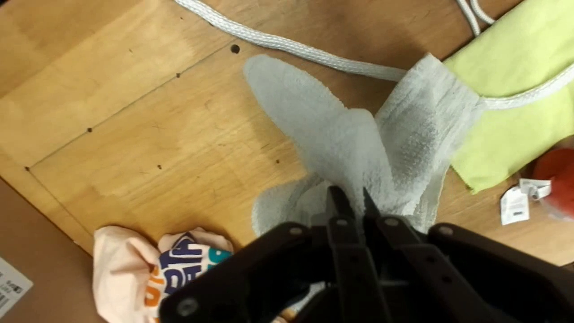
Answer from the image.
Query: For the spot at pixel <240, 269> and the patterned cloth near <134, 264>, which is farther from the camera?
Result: The patterned cloth near <134, 264>.
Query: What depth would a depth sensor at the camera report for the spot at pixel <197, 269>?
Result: 14.7 inches.
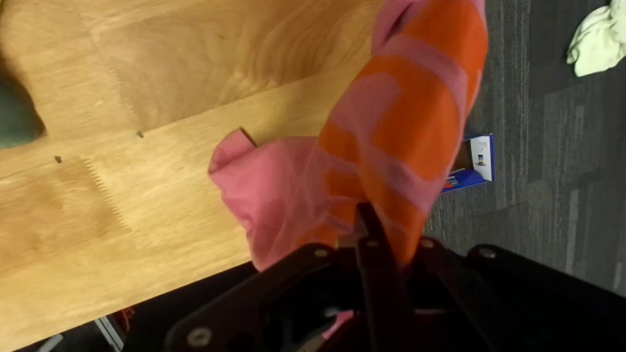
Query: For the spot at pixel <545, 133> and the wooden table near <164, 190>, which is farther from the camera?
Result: The spot at pixel <545, 133>.
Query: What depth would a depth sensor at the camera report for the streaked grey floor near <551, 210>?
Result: 63.2 inches.
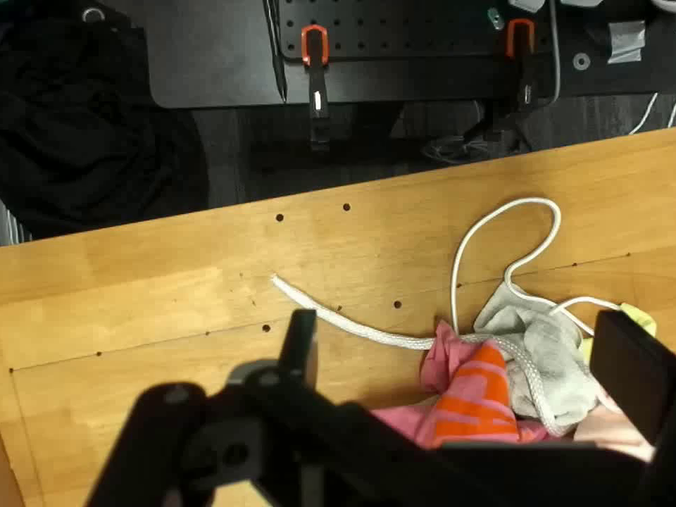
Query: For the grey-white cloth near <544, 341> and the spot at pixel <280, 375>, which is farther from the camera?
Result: The grey-white cloth near <544, 341>.
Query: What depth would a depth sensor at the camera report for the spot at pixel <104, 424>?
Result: 24.5 inches.
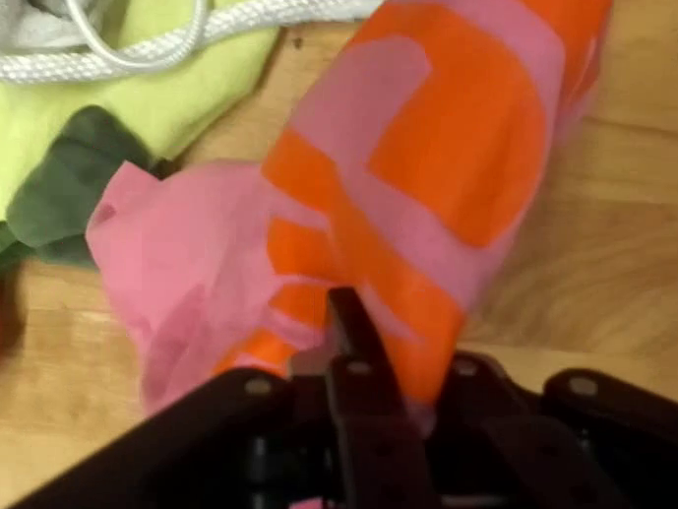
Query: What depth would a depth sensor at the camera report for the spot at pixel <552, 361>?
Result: 15.5 inches.
